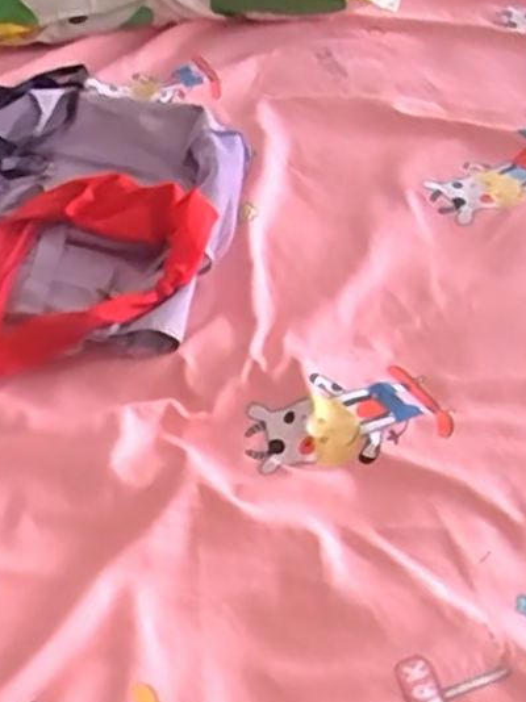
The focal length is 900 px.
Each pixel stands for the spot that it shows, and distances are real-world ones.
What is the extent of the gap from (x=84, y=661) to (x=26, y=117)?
0.649 m

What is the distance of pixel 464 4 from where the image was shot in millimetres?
1204

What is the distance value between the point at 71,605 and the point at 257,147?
0.588 m

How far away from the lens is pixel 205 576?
691mm

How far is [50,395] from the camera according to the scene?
0.805 metres

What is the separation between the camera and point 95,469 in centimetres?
75.1

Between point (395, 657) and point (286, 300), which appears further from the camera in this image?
point (286, 300)

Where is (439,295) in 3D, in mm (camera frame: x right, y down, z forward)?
(168, -53, 874)

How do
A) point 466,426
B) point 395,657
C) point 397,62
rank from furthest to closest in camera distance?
1. point 397,62
2. point 466,426
3. point 395,657

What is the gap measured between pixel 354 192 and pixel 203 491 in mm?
426

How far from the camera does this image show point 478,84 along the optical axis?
3.661 ft

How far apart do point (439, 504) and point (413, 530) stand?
1.25 inches

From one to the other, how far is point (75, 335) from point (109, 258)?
0.115m

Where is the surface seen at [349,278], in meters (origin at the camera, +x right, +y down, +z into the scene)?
(0.084, -0.072, 0.898)

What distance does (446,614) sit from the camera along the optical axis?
25.63 inches

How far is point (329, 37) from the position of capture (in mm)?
1173

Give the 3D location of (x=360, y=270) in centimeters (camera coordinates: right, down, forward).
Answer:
(9.6, -8.0, 90.2)

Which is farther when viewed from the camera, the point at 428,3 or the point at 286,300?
the point at 428,3

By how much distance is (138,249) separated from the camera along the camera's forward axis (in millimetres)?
898

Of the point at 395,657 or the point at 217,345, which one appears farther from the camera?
the point at 217,345

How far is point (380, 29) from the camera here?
117.2 centimetres

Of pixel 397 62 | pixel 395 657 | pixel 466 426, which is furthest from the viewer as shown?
pixel 397 62

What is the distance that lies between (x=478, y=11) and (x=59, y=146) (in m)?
0.576
